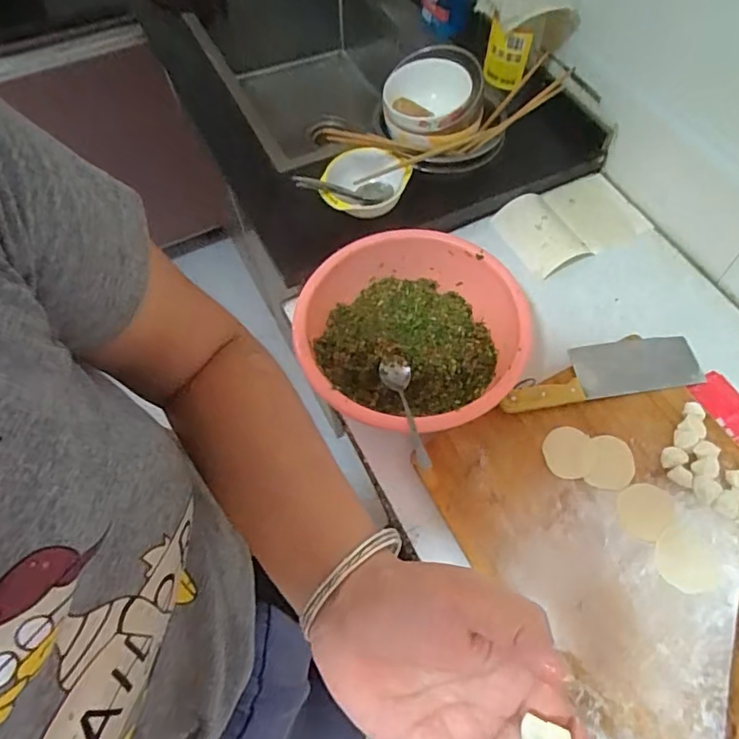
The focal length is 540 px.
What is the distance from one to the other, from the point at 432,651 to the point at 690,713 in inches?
18.41

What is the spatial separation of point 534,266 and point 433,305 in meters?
0.194

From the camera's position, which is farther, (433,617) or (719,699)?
(719,699)

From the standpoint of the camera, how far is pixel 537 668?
0.208 meters

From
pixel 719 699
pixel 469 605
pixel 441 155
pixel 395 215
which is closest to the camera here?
pixel 469 605

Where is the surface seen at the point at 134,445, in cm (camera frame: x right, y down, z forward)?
(-11.1, 3.7, 27.6)

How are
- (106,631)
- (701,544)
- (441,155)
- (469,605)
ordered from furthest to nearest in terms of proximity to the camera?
(441,155)
(701,544)
(106,631)
(469,605)

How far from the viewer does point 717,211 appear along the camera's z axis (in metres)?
0.935

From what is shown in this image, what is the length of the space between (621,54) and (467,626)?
0.960m

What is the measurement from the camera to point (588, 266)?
802mm

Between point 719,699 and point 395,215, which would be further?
point 395,215

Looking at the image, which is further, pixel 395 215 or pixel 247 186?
pixel 247 186

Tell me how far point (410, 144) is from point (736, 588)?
70.7 cm

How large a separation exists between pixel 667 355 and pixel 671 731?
1.429 ft

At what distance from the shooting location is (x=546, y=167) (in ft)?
2.775

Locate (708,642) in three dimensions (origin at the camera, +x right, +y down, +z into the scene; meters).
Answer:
(0.360, 0.289, 0.541)

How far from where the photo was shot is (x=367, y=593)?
23.5 centimetres

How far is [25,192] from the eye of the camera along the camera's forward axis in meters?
0.232

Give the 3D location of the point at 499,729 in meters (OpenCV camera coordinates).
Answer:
(0.058, 0.157, 0.235)

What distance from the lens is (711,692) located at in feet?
1.712

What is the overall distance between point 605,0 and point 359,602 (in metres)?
0.918

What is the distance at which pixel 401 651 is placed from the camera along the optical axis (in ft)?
0.772

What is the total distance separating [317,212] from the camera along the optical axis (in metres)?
1.023
